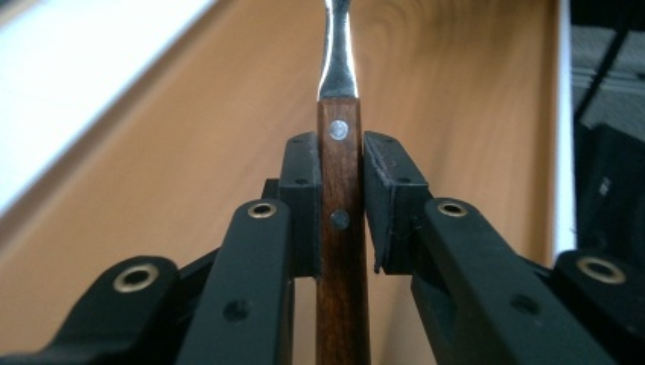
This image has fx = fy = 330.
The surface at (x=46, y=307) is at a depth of 15.4 cm.
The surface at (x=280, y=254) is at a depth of 6.4 cm.
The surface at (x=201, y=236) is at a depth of 16.7 cm.
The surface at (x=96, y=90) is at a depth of 25.4 cm.
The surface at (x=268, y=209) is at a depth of 8.0 cm.
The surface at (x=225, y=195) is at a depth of 17.9 cm.
